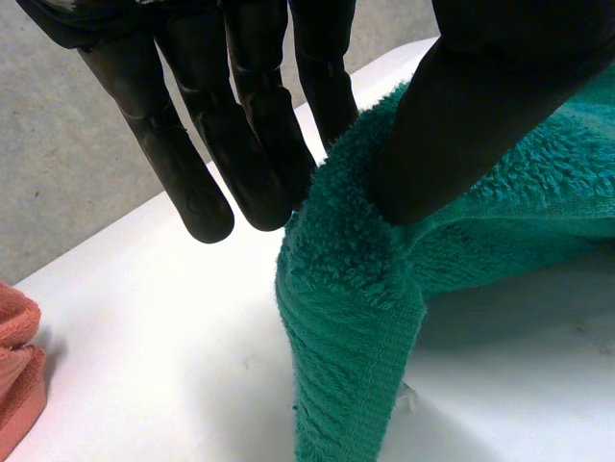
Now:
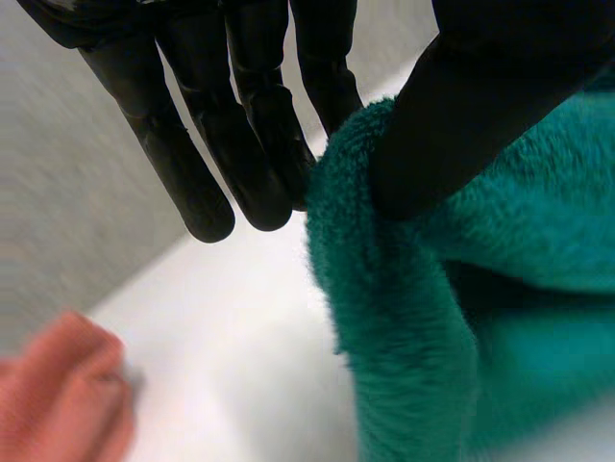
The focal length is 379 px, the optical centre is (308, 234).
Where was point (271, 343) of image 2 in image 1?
[203, 318]
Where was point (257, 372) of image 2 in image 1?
[184, 346]
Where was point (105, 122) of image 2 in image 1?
[51, 76]
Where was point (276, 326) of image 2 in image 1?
[211, 302]
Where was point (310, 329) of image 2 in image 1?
[244, 306]
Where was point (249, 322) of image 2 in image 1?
[184, 297]
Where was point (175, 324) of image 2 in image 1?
[109, 295]
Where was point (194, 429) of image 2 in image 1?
[111, 402]
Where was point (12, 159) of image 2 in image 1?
out of view
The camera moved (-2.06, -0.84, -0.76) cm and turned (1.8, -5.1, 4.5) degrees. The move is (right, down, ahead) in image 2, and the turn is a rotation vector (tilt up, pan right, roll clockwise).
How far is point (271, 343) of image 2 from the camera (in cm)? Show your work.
Match in image 1: (203, 318)
Lens distortion: small
Without the rotation = (203, 318) rotated by (-1.8, 5.1, -4.5) degrees = (245, 335)
Shift in x = 245 - 271 = -26 px
Pixels from centre = 245 - 308 = -63 px
Depth = (focal length · move right - pixels from centre · move ahead) / shift = (379 · (-2.06) - (-63) · (-0.76)) / (-26) = (-780.74 - 47.88) / (-26) = -828.62 / (-26) = 31.9 cm
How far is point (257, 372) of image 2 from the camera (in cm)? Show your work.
Match in image 1: (184, 346)
Lens distortion: small
Without the rotation = (184, 346) rotated by (-1.8, 5.1, -4.5) degrees = (229, 364)
Shift in x = 229 - 257 = -28 px
Pixels from centre = 229 - 308 = -79 px
Depth = (focal length · move right - pixels from centre · move ahead) / shift = (379 · (-2.06) - (-79) · (-0.76)) / (-28) = (-780.74 - 60.04) / (-28) = -840.78 / (-28) = 30.0 cm
